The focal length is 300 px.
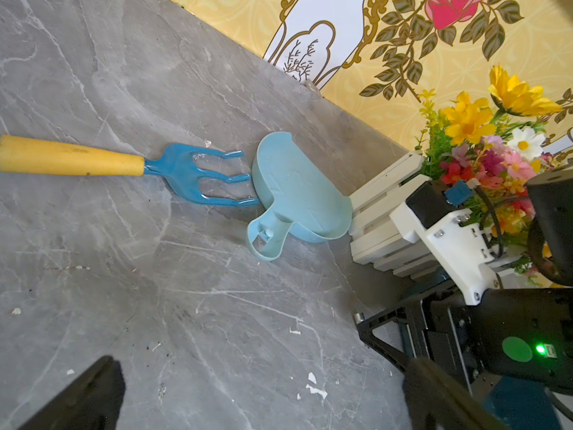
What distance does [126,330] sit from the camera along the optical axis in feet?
0.686

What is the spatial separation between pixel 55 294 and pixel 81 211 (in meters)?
0.063

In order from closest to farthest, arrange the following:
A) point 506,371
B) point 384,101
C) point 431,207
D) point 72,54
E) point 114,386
point 114,386 → point 506,371 → point 431,207 → point 72,54 → point 384,101

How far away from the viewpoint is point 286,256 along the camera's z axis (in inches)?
12.87

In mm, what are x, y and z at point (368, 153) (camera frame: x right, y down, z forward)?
(142, -103, 542)

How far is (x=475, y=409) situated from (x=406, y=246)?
0.303 m

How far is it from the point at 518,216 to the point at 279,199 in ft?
0.768

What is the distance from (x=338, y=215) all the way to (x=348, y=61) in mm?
284

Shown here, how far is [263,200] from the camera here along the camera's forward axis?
32.7 centimetres

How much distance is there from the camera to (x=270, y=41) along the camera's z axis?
49.7 centimetres

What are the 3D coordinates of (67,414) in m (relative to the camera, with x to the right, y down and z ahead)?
(-0.054, 0.046, 0.069)

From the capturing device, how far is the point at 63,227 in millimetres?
212

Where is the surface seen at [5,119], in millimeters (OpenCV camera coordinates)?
(-227, -72, 218)

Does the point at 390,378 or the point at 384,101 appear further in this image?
the point at 384,101

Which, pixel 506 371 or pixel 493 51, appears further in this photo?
pixel 493 51

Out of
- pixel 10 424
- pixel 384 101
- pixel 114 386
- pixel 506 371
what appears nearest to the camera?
pixel 114 386

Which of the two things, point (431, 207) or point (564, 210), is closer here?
point (564, 210)

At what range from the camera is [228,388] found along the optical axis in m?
0.234

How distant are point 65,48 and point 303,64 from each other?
0.370 metres

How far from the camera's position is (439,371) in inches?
3.60

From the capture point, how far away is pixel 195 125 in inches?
13.14

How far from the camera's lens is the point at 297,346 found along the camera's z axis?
0.286 meters

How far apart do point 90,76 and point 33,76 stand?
0.048m
